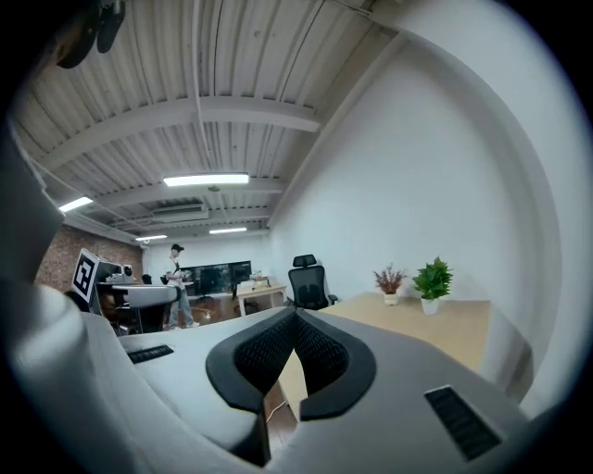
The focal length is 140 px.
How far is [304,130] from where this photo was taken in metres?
2.577

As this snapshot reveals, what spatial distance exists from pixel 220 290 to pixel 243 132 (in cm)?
569.5

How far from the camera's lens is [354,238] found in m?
2.006

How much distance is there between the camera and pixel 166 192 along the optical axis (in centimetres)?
317.0

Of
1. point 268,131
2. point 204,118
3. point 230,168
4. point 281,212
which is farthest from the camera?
point 281,212

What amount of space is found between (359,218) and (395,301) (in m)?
1.196

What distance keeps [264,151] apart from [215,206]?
10.995 feet

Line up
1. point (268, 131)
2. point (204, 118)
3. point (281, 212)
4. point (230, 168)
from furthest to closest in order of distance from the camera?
point (281, 212), point (230, 168), point (268, 131), point (204, 118)

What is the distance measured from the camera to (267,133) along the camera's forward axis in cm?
252.9

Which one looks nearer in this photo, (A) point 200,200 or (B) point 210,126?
(B) point 210,126

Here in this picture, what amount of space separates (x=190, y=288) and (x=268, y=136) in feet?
20.464

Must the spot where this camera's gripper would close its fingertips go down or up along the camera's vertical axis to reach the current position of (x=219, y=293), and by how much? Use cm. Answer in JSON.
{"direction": "down", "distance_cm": 234.8}

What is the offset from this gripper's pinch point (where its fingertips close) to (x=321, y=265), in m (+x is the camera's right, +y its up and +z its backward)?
(0.588, -0.524, -2.729)

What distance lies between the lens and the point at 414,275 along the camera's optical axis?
1.123m

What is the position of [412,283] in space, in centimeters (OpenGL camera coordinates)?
(120.1, -46.8, -112.4)

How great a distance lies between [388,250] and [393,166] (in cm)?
100.3

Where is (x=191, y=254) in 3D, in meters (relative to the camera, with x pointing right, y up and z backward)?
(-4.576, -0.741, -5.404)

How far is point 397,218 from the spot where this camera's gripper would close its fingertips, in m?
1.722

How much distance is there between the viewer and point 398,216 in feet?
4.377

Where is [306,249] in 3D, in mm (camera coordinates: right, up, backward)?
(307, -301, -3468)

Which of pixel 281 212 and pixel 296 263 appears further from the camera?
pixel 281 212

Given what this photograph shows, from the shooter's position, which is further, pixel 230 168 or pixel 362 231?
pixel 230 168

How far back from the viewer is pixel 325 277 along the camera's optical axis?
2727 millimetres

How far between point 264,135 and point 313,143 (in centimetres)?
107.6

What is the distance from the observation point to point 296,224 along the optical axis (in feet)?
12.762

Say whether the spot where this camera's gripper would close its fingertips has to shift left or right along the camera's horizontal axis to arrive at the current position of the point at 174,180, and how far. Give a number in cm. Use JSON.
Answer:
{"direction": "left", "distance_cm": 262.6}

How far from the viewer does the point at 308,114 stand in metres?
2.064
